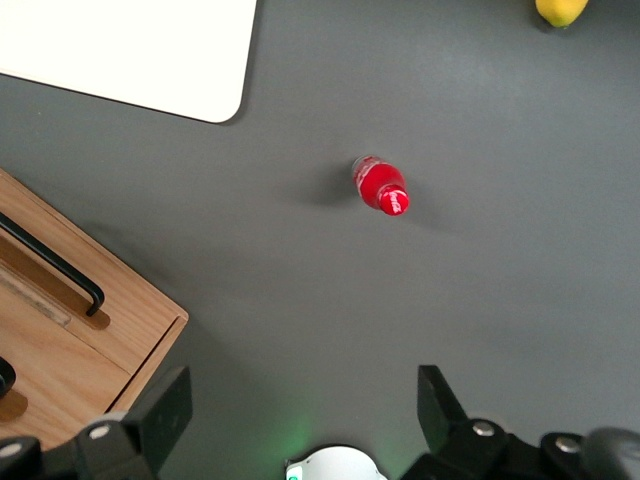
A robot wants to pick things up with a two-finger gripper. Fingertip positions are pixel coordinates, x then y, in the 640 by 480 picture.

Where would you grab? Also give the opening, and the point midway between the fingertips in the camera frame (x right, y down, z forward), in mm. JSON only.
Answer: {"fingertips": [[371, 212], [400, 169]], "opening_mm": 52, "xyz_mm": [61, -49, 387]}

